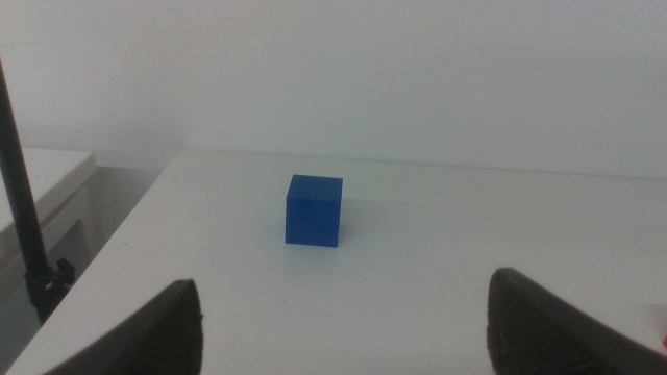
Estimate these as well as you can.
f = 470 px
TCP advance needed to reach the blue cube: 315 millimeters.
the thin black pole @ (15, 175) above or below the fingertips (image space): Above.
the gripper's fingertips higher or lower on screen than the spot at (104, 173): Lower.
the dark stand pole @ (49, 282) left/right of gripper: Left.
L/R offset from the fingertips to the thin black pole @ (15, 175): 284 millimeters left.
